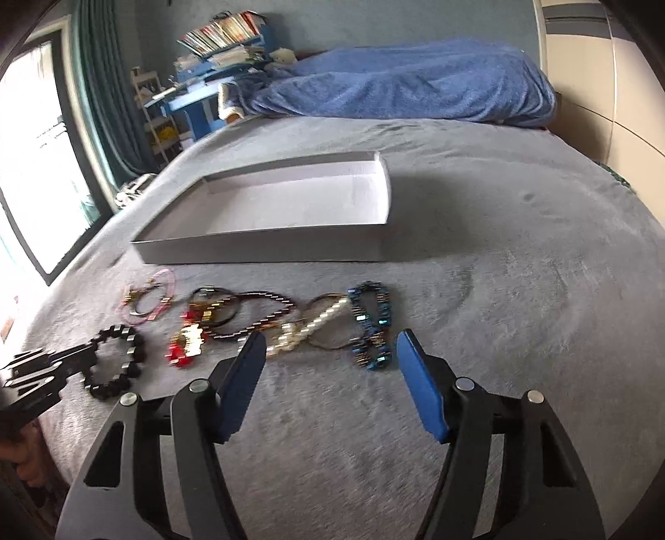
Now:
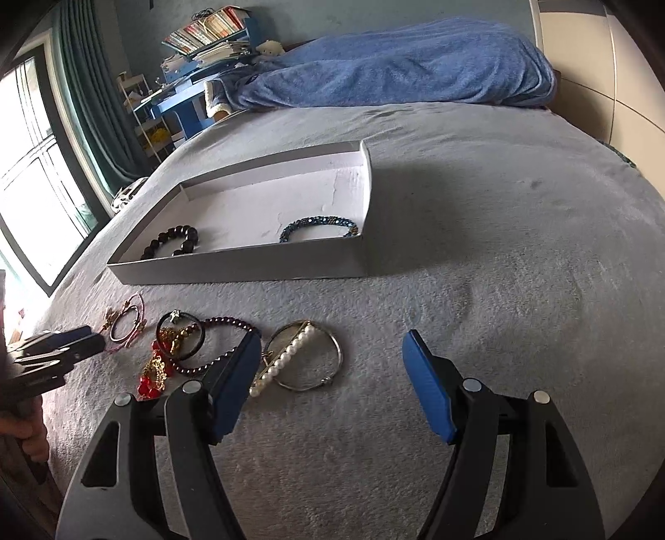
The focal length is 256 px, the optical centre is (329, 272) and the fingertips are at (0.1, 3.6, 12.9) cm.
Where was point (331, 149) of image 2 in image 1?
[349, 157]
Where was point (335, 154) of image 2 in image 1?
[353, 162]
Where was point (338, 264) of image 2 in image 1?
[362, 250]
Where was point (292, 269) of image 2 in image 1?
[322, 252]
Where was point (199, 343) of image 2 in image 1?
[234, 312]
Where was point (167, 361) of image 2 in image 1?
[202, 327]
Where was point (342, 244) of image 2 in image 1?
[367, 231]
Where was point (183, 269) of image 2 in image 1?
[214, 248]
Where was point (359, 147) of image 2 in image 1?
[374, 157]
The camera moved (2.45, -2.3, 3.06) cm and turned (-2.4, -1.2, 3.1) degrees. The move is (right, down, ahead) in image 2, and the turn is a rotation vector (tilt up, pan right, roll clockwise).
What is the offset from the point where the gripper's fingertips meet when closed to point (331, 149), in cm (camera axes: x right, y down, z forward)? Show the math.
Match in image 1: (349, 157)
Lens distortion: too large to triangulate
Depth ~ 29.0 cm
Right of the camera ~ 0.2 cm
Down from the camera ~ -15.1 cm
Offset = (right, down, depth) - fingertips = (0.2, -15.1, 29.0) - (0.1, 3.6, 12.9) = (0.1, -18.7, 16.1) cm
Between the fingers? no
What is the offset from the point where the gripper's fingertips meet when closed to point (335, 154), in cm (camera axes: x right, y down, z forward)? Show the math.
Match in image 1: (353, 162)
Lens distortion: too large to triangulate
Depth ~ 29.4 cm
Right of the camera ~ 0.8 cm
Down from the camera ~ -14.6 cm
Offset = (right, down, depth) - fingertips = (0.8, -14.6, 29.4) - (0.1, 3.6, 12.9) = (0.7, -18.2, 16.5) cm
Between the fingers? no
